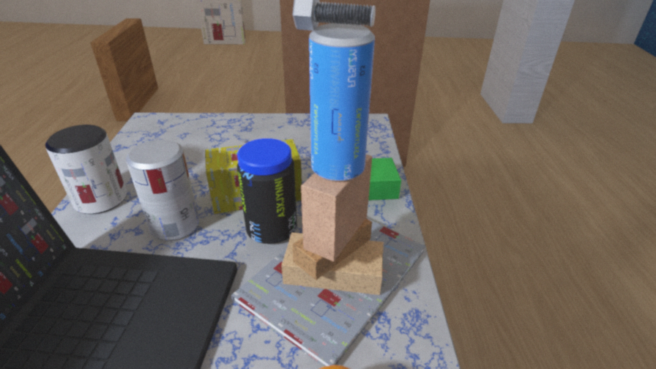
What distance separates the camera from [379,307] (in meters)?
0.460

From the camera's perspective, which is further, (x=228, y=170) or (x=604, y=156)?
(x=604, y=156)

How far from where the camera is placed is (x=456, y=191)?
1812 millimetres

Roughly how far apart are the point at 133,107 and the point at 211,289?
2.178 metres

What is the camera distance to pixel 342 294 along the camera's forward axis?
1.519 feet

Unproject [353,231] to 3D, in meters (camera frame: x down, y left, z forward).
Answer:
(0.052, -0.029, 0.450)

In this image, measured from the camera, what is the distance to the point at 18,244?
1.456 ft

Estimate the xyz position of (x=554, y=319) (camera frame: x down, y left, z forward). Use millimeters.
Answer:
(424, -711, 1278)

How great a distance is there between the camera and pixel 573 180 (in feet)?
6.200

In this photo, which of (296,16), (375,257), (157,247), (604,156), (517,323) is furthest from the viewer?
(604,156)

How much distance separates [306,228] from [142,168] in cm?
21.2

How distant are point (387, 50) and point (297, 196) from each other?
3.931 ft

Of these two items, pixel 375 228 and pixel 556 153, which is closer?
pixel 375 228

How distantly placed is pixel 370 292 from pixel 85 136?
1.404 ft

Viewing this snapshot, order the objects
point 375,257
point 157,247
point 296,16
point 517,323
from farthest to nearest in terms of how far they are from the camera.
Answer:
point 517,323 → point 157,247 → point 375,257 → point 296,16

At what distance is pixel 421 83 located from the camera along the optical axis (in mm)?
2802

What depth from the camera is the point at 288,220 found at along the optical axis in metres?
0.526

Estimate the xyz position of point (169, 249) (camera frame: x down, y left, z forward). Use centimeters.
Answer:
(8.5, 20.7, 53.2)

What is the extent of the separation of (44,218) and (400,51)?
1434mm

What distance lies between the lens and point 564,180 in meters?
1.889

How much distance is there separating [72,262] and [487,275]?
1286mm

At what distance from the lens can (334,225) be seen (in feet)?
1.281

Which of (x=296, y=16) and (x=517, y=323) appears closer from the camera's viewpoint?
(x=296, y=16)
